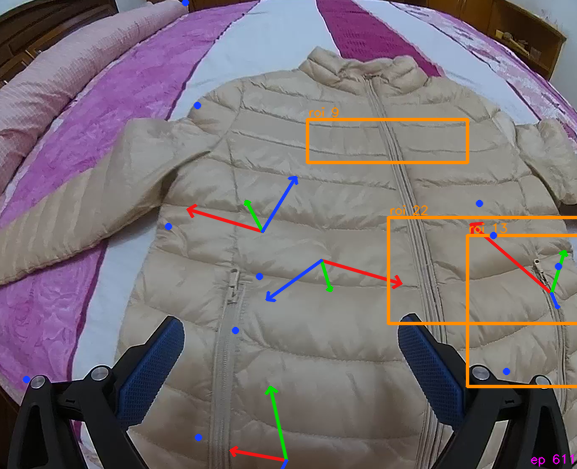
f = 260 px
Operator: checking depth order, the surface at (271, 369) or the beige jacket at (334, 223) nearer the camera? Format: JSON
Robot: {"value": "surface at (271, 369)"}
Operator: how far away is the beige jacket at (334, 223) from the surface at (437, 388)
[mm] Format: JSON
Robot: {"value_mm": 138}
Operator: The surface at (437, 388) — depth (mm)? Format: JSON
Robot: {"value_mm": 65}
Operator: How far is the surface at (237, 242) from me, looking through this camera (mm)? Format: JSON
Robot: {"value_mm": 187}
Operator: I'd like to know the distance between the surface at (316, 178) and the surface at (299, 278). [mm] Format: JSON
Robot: {"value_mm": 92}
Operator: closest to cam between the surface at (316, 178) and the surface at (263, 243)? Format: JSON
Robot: {"value": "surface at (263, 243)"}
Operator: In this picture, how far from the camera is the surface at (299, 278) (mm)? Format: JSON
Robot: {"value_mm": 167}
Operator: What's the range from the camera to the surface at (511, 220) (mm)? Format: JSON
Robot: {"value_mm": 172}
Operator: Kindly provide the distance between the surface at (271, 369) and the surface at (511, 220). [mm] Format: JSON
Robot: {"value_mm": 235}
